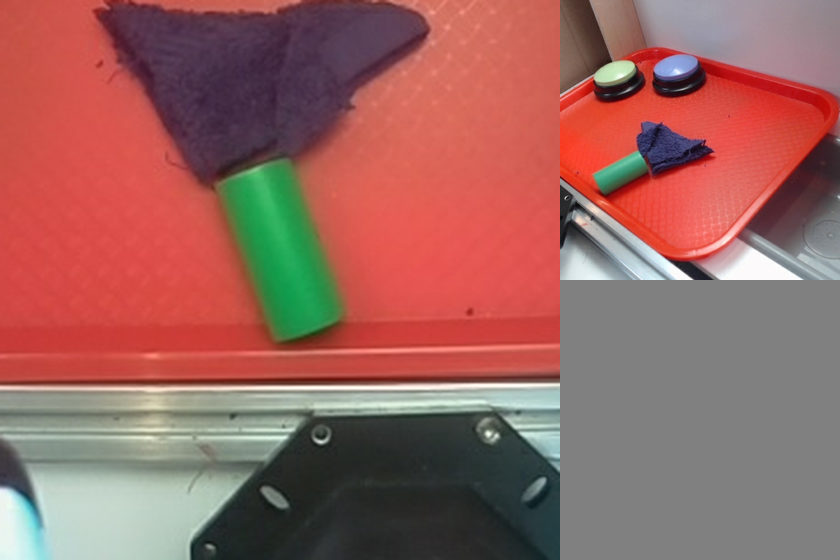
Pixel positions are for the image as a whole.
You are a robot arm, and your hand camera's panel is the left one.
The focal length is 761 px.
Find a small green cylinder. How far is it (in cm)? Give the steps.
Pixel: (279, 253)
Opposite edges: (250, 168), (311, 334)
Size in the image = √((311 − 250)² + (334 − 168)²) = 177 px
Actual size ≈ 6.1 cm
Distance = focal length × actual size ÷ size in the image = 761 × 6.1 ÷ 177 = 26.2 cm
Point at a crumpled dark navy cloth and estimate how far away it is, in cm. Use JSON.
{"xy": [260, 72], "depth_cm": 27.1}
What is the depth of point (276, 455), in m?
0.265
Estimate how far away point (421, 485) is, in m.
0.256
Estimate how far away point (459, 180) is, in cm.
28.9
